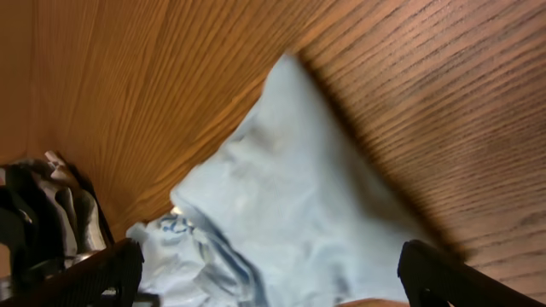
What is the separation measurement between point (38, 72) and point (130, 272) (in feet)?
2.19

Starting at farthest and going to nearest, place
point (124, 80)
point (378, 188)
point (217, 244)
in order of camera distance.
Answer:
point (124, 80), point (217, 244), point (378, 188)

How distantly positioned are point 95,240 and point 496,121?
2.240 feet

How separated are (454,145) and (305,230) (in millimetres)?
121

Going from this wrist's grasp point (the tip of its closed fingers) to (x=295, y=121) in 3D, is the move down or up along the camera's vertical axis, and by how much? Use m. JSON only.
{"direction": "up", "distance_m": 0.057}

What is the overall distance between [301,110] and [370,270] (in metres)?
0.13

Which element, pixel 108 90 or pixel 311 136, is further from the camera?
pixel 108 90

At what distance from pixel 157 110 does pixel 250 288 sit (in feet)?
0.76

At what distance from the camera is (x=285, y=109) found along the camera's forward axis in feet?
0.68

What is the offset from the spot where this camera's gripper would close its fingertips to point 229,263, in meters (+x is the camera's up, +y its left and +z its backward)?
(-0.081, 0.043, -0.191)

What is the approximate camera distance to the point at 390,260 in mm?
189

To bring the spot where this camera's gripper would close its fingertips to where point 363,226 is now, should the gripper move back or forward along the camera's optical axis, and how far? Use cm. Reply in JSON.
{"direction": "forward", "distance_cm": 9.6}

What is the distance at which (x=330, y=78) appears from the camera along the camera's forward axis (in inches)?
7.53

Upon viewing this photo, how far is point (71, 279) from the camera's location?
64 millimetres

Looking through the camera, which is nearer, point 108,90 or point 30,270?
point 108,90

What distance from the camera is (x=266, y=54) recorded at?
216 millimetres

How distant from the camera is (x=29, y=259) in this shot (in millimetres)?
525

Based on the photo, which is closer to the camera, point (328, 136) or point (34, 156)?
point (328, 136)

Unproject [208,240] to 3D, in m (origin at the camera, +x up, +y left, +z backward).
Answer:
(-0.094, 0.066, -0.294)

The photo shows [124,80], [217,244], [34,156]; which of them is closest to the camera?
[217,244]

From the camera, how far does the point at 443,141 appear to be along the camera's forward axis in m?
0.16

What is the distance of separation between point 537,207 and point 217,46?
0.25 meters

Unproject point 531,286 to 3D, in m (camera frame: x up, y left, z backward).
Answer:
(-0.077, -0.150, -0.158)

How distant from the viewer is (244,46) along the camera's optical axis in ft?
0.74

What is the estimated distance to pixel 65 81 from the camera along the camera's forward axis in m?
0.49

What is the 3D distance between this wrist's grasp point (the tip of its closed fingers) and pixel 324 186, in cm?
11.1

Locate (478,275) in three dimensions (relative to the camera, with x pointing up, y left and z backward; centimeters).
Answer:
(-3.0, -5.0, -6.6)
